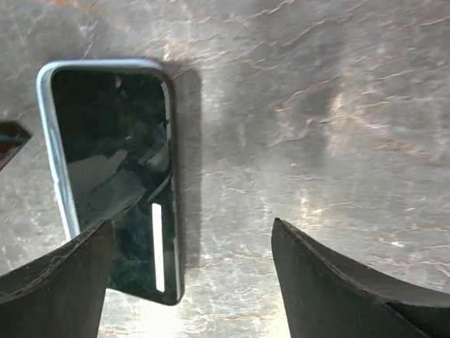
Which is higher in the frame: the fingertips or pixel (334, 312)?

the fingertips

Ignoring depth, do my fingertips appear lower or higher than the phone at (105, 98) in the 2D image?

lower

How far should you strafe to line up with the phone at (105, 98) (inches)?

2 to the left

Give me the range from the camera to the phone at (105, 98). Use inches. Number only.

7

